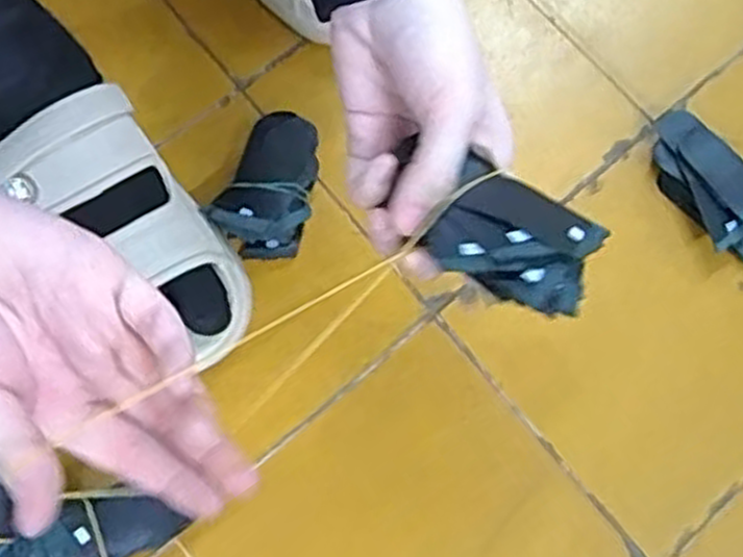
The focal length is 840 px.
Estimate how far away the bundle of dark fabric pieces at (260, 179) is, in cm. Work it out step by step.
Edge pixels: (273, 111), (272, 259)
Real span: about 9.5 cm
Span in pixels = sqrt((273 - 272)^2 + (259 - 111)^2) = 148 px
Distance = focal length * real span / span in pixels = 840 * 9.5 / 148 = 53.9 cm
